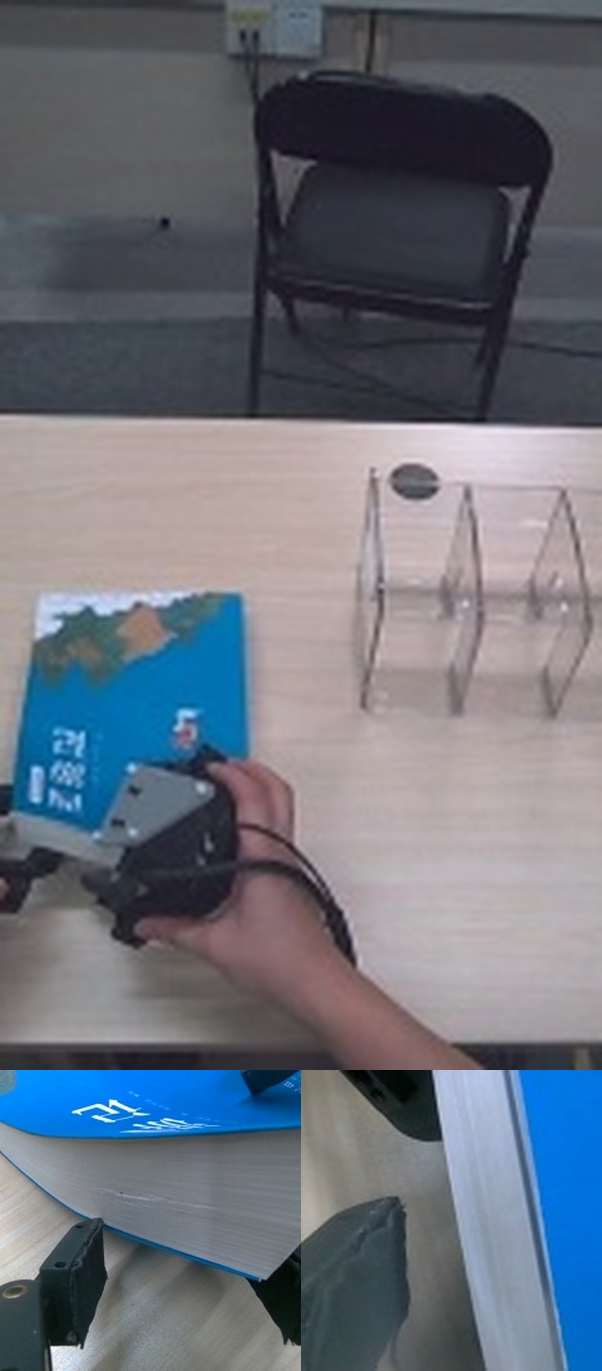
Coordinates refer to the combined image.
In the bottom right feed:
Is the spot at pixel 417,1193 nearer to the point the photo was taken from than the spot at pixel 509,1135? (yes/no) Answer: no
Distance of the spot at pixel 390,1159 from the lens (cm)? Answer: 13.7
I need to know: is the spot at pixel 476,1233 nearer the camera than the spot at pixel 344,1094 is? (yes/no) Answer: yes
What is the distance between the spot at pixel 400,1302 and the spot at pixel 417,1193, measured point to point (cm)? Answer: 4.4
